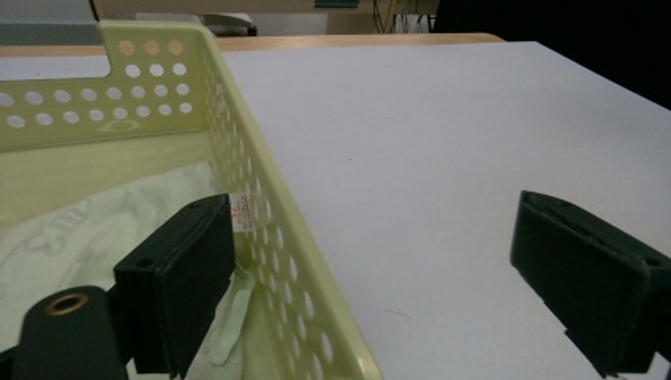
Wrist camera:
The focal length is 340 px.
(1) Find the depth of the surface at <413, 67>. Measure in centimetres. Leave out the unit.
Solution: 45.2
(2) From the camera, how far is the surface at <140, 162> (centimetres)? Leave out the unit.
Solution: 24.6
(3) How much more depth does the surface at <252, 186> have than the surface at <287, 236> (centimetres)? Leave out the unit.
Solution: 3.6
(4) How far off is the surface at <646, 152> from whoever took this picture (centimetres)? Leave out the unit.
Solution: 37.4
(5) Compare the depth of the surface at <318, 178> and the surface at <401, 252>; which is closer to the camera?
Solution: surface at <401, 252>
